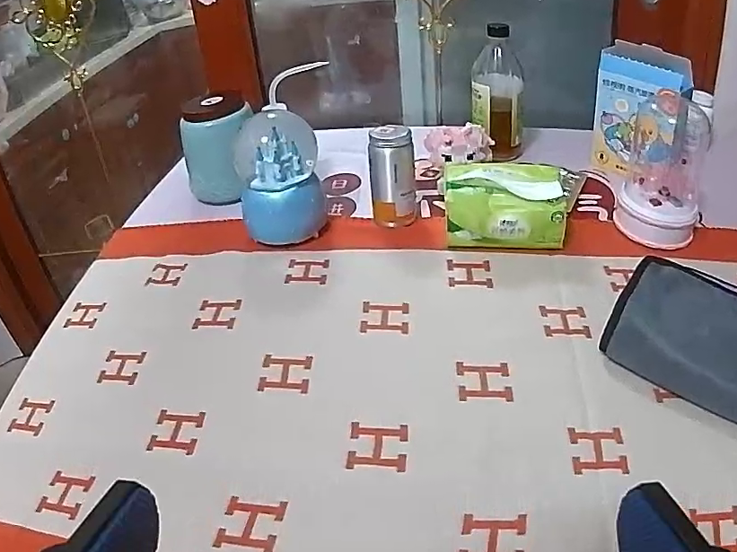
Is the green tissue pack lost if only the right half of the frame is kept?
A) no B) yes
-> A
After a horizontal flip (left swapped with right), which half of the image would the green tissue pack be in, right or left?
A) left B) right
-> A
